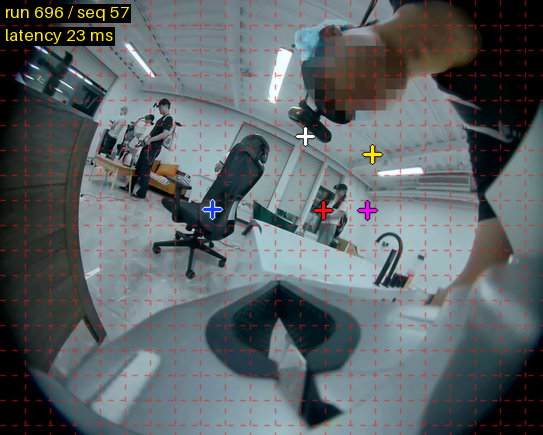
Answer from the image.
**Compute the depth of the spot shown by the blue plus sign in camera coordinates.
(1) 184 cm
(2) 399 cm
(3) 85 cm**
(3)

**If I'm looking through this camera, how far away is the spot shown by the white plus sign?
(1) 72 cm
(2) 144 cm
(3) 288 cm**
(3)

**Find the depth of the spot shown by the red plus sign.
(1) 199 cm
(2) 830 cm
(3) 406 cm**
(1)

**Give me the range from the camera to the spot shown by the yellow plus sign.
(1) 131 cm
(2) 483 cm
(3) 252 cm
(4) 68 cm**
(3)

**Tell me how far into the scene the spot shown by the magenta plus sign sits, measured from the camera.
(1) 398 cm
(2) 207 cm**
(1)

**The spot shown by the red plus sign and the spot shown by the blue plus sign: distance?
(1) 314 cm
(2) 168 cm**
(2)

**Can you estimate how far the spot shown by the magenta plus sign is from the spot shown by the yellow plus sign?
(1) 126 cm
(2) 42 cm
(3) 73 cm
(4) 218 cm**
(4)

